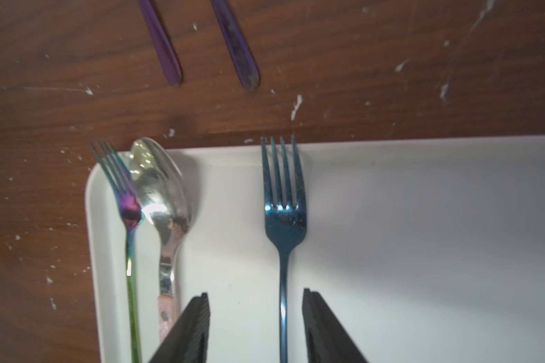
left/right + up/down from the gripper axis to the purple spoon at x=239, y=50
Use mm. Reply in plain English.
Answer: In the end effector's frame, pointing the fingers straight at the purple spoon at x=239, y=50 calls for a shift of 3 mm to the left and 88 mm up.
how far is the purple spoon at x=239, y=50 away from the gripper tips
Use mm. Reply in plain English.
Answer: From the fingertips, the distance to the purple spoon at x=239, y=50 comes to 121 mm.
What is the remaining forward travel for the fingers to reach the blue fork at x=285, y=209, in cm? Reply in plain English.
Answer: The remaining forward travel before the fingers are even with the blue fork at x=285, y=209 is 4.2 cm.
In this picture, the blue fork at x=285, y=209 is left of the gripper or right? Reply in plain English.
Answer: Relative to the end effector, the blue fork at x=285, y=209 falls on the right.
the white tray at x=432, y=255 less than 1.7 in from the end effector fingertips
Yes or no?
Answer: No
